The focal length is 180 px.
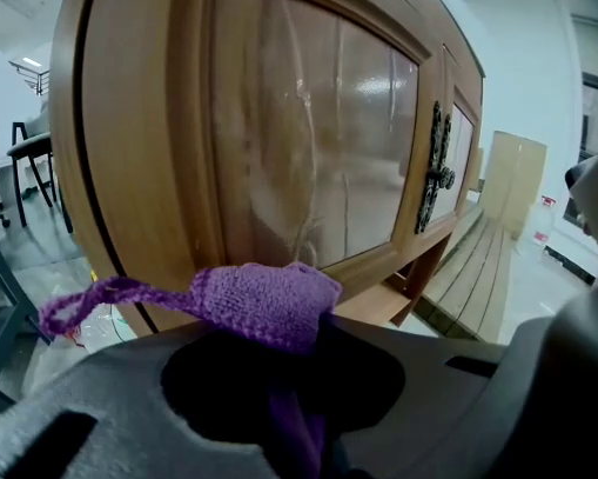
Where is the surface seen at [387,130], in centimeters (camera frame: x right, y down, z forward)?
(6.9, -8.1, 11.5)

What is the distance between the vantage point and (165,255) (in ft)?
0.224

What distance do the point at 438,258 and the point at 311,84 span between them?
20.53 inches

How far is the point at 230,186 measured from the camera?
77 mm

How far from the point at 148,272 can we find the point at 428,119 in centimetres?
24.1

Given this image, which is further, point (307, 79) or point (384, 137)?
point (384, 137)

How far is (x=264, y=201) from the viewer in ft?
0.298

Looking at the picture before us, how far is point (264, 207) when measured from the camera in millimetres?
92

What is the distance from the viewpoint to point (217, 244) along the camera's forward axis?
8.4cm

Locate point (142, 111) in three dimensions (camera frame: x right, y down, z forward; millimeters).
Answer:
(-54, -45, 39)

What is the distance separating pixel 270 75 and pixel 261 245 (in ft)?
0.293

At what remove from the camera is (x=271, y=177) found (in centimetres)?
8.7

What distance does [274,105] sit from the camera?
70mm

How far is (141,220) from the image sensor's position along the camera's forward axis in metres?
0.056

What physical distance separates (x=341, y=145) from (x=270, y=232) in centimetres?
7.0

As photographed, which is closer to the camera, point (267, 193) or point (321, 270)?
point (267, 193)

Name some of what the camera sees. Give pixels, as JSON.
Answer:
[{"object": "cloth", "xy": [262, 303]}]

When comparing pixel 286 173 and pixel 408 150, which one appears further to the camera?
pixel 408 150
